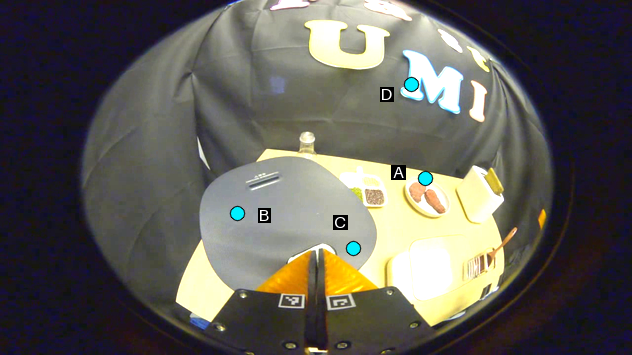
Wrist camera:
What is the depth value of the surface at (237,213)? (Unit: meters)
Depth: 0.183 meters.
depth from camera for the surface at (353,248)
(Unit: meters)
The surface at (353,248) sits about 0.161 meters away.
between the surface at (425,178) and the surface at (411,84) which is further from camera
The surface at (425,178), I'd say.
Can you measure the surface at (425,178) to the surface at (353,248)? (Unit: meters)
I get 0.668 meters.
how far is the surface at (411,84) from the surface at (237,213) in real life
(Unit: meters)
About 0.776 meters, straight-line.
